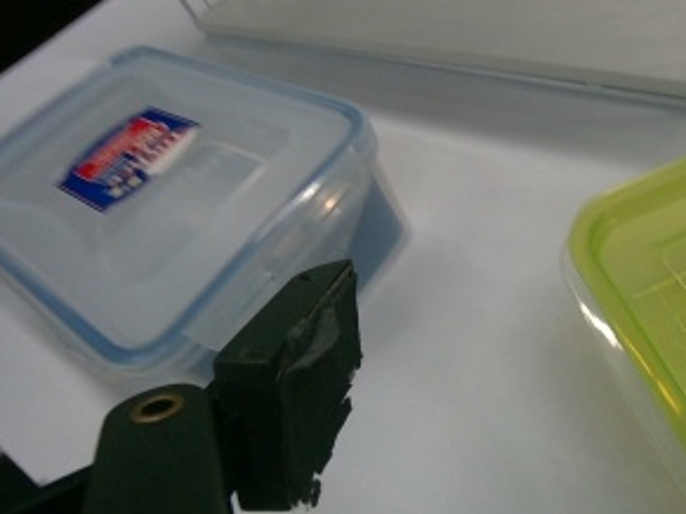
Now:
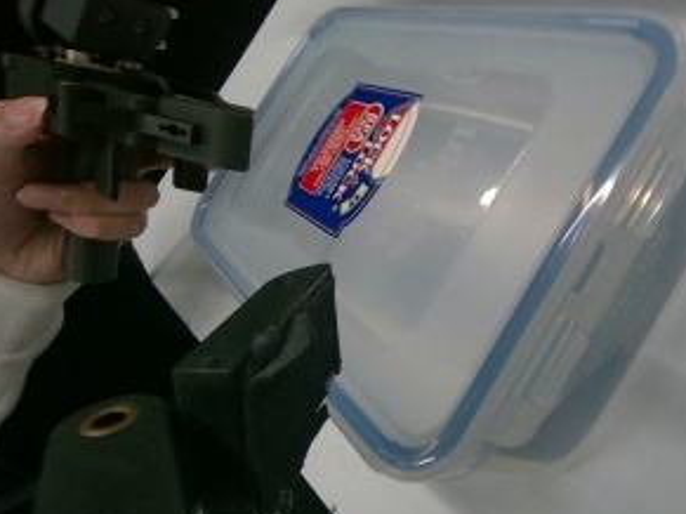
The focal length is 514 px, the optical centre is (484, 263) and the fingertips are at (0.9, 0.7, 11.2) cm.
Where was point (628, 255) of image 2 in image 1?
[315, 239]
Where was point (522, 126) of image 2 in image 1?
[263, 154]
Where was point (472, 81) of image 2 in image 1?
[237, 121]
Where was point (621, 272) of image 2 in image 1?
[310, 250]
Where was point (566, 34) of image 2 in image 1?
[305, 105]
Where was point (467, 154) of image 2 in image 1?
[223, 167]
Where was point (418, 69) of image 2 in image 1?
[201, 106]
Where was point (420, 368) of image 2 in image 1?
[151, 301]
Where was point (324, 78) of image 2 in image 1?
[118, 97]
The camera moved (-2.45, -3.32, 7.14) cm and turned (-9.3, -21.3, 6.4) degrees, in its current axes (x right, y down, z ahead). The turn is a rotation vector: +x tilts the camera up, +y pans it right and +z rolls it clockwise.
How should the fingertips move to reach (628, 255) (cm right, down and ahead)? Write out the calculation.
In image 1: (315, 239)
Lens distortion: small
Corrected for the turn = (315, 239) rotated by (9.3, 21.3, -6.4) degrees = (504, 165)
Shift in x = 504 − 628 = -124 px
Pixels from centre = 504 − 484 = 20 px
Depth = (focal length × move right − pixels from centre × move ahead) ÷ shift = (514 × (-2.45) − 20 × 7.14) ÷ (-124) = (-1259.3 − 142.8) ÷ (-124) = -1402.1 ÷ (-124) = 11.3 cm
Right of the camera = (x − centre x) × depth ÷ focal length = (628 − 484) × 11.3 ÷ 514 = 3.2 cm
Down from the camera = (y − centre y) × depth ÷ focal length = (255 − 263) × 11.3 ÷ 514 = -0.2 cm
From the fingertips = (right, down, depth) − fingertips = (3.2, -0.2, 11.3) − (0.9, 0.7, 11.2) = (2.3, -0.9, 0.1) cm
Between the fingers? maybe
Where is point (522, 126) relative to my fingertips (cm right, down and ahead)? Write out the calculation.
In image 1: (263, 154)
Lens distortion: small
Corrected for the turn = (263, 154) rotated by (9.3, 21.3, -6.4) degrees = (447, 90)
Shift in x = 447 − 522 = -75 px
Pixels from centre = 447 − 484 = -37 px
Depth = (focal length × move right − pixels from centre × move ahead) ÷ shift = (514 × (-2.45) − (-37) × 7.14) ÷ (-75) = (-1259.3 − (-264.18)) ÷ (-75) = -995.12 ÷ (-75) = 13.3 cm
Right of the camera = (x − centre x) × depth ÷ focal length = (522 − 484) × 13.3 ÷ 514 = 1.0 cm
Down from the camera = (y − centre y) × depth ÷ focal length = (126 − 263) × 13.3 ÷ 514 = -3.5 cm
From the fingertips = (right, down, depth) − fingertips = (1.0, -3.5, 13.3) − (0.9, 0.7, 11.2) = (0.1, -4.2, 2.1) cm
Between the fingers? no
